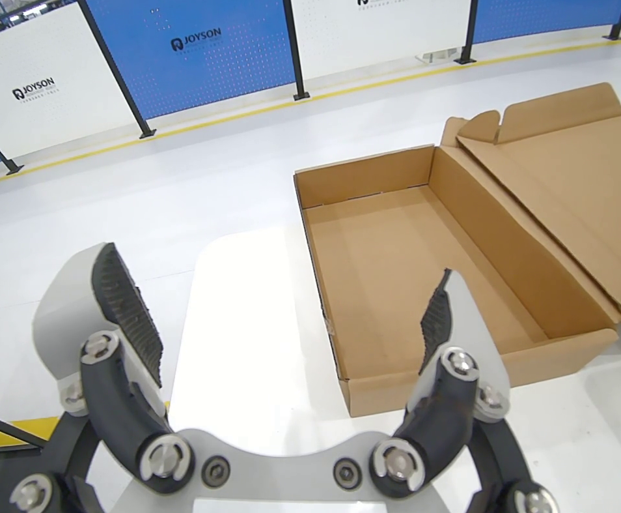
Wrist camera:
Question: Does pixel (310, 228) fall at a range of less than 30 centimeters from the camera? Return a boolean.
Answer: false

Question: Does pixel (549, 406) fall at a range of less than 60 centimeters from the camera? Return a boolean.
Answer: true

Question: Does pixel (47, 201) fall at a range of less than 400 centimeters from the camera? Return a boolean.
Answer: true

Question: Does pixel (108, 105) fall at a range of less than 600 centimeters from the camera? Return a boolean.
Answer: true

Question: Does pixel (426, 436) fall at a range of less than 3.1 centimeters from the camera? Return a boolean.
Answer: false

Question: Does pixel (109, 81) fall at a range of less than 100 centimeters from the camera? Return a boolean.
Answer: false

